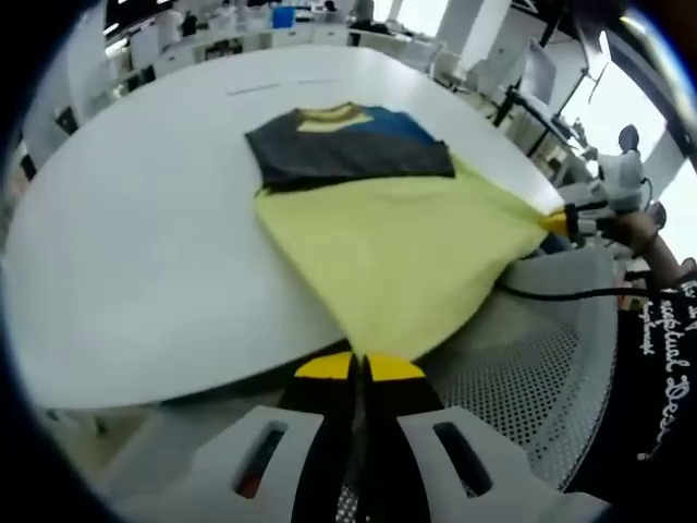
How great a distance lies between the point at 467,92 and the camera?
8.947 ft

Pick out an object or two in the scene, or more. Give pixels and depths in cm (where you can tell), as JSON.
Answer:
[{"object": "T-shirt", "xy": [387, 245], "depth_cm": 22.6}, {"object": "white table", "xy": [131, 251]}]

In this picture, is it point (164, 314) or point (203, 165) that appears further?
point (203, 165)

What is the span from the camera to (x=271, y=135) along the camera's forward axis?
0.31m

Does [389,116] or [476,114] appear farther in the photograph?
[476,114]

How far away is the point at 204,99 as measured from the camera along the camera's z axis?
381 mm

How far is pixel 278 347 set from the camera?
0.19 meters

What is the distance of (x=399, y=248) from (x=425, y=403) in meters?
0.17

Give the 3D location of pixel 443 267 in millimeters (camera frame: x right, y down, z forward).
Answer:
(86, 11, 218)

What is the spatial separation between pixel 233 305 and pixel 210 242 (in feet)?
0.26

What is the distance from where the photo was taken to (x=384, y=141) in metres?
0.35

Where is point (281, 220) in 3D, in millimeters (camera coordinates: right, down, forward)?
(-81, -38, 238)

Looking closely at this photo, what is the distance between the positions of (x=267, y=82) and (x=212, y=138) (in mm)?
293

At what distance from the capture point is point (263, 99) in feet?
1.29

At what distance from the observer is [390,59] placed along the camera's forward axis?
0.79 meters

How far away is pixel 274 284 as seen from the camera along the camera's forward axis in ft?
0.70

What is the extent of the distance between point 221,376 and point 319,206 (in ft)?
0.67

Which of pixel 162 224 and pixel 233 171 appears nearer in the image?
pixel 162 224
